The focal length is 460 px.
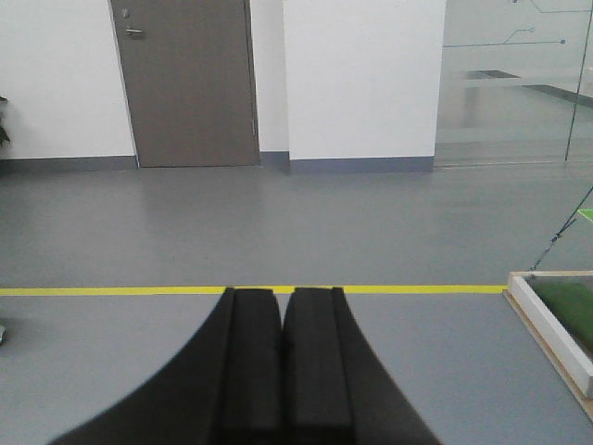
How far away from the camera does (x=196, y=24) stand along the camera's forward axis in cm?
304.1

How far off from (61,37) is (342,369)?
11.799 feet

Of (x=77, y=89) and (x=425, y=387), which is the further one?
(x=77, y=89)

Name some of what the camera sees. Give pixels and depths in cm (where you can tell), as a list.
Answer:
- grey floor (139, 370): 142.1 cm
- brown door (184, 83): 319.6 cm
- glass partition (510, 83)
- white wall (362, 83): 288.0 cm
- wood-framed green tray (556, 315): 149.0 cm

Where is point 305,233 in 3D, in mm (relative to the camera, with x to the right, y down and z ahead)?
(101, 156, 2278)

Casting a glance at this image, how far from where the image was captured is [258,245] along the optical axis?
2.174 meters

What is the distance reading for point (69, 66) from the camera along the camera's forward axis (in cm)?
320.6

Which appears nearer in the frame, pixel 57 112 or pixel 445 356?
pixel 445 356

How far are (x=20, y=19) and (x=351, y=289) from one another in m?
2.906

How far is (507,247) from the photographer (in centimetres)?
203.7

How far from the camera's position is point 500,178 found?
9.327 ft

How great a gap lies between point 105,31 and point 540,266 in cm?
293.4

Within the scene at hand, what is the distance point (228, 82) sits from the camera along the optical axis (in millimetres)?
3167

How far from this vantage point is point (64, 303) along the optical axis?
1796mm

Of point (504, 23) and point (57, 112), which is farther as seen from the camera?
point (57, 112)

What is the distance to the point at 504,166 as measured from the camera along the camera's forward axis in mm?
3050

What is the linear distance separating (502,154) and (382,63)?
1.052 metres

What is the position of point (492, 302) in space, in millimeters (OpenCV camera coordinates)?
(747, 363, 1654)
